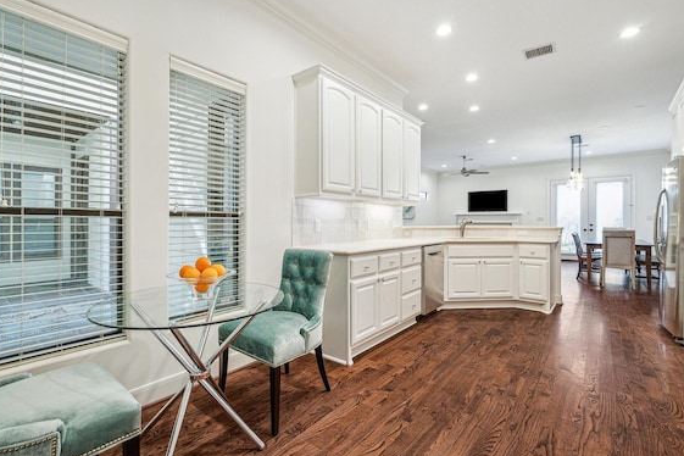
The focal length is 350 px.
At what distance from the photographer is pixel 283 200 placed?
9.99 ft

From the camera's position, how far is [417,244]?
373cm

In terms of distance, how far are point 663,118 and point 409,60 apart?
5182 mm

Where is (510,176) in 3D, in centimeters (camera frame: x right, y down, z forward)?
(520, -160, 1093)

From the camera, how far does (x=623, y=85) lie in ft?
15.3

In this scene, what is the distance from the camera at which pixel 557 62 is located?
403cm

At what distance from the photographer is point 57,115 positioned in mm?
1861

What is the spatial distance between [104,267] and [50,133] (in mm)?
783

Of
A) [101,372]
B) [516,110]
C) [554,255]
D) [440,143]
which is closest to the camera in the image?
[101,372]

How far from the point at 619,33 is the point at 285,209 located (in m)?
3.59

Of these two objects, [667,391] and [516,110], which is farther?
[516,110]

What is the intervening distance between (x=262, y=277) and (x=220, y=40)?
1.83m

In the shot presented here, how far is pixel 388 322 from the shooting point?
3.25 m

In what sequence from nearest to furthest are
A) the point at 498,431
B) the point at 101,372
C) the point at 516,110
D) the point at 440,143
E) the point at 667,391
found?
the point at 101,372 < the point at 498,431 < the point at 667,391 < the point at 516,110 < the point at 440,143

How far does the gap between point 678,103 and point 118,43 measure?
484 cm

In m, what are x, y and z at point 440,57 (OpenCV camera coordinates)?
(1.09, -1.89, 3.93)

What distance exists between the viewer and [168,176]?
2253 mm

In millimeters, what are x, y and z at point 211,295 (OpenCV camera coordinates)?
(-695, 361, 1827)

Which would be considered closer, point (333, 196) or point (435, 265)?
point (333, 196)

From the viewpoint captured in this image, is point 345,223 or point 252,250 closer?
point 252,250

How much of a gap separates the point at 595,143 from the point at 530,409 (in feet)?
26.2

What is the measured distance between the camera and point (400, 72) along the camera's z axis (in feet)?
14.1

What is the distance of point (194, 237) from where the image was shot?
246 cm
